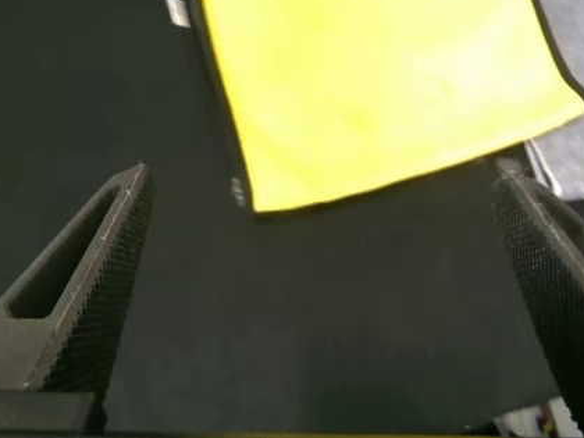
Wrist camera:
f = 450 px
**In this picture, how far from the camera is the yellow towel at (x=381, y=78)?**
0.388 m

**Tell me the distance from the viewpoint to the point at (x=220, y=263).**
0.363 m

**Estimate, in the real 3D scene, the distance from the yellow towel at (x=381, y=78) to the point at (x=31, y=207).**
0.311 m

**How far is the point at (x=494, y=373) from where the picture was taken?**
0.363 m

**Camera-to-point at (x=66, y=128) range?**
0.374 m

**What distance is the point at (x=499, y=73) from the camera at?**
0.395 m

